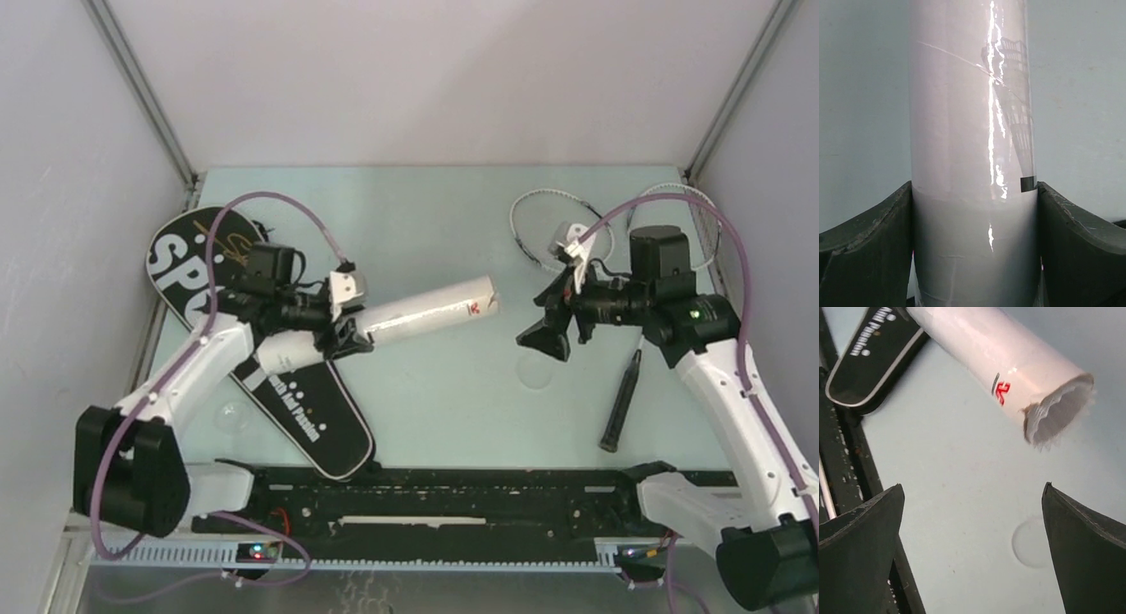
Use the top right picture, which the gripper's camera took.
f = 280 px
The gap from the gripper tips to the tube at (x=971, y=128) is around 5 cm.
